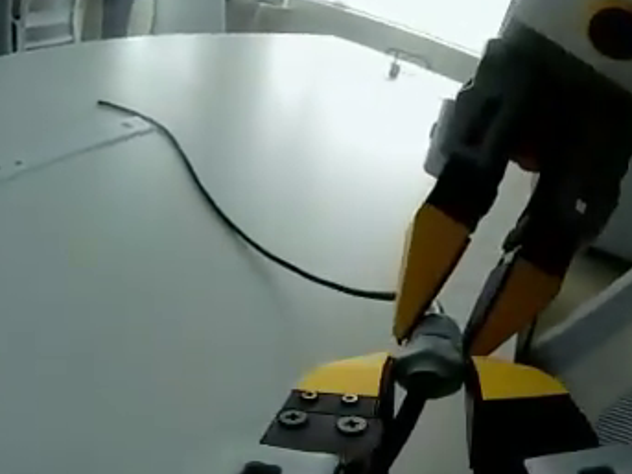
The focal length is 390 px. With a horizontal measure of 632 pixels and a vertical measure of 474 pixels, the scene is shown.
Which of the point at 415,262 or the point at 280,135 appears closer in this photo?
the point at 415,262

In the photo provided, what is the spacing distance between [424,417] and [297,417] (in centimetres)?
22.7

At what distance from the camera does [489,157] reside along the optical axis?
0.14 m

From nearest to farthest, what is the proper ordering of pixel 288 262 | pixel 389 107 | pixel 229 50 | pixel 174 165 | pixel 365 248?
pixel 288 262
pixel 365 248
pixel 174 165
pixel 389 107
pixel 229 50

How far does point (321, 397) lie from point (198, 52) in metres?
1.12

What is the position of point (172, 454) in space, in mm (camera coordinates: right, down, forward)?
(-104, 141, 215)

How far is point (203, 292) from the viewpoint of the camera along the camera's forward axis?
13.36 inches

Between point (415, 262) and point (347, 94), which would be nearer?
point (415, 262)

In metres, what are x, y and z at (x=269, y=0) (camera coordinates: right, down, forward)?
(-0.430, -1.634, 2.423)

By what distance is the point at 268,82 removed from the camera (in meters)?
0.91

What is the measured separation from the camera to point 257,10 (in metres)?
2.29

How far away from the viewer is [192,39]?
3.703 feet

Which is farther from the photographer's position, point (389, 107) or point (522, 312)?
point (389, 107)

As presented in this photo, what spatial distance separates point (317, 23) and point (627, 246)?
2.62 metres

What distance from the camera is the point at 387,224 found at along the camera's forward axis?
0.50 metres

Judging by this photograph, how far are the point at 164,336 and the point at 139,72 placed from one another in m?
0.69

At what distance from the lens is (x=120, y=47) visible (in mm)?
901

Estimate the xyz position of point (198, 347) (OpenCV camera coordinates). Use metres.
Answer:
(-0.097, 0.087, 0.292)

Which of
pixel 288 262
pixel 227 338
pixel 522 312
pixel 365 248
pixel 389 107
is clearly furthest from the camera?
pixel 389 107

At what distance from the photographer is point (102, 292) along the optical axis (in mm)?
305

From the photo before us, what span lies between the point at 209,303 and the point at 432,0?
2.42m

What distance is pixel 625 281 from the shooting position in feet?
0.90

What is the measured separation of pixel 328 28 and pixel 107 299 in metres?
2.63
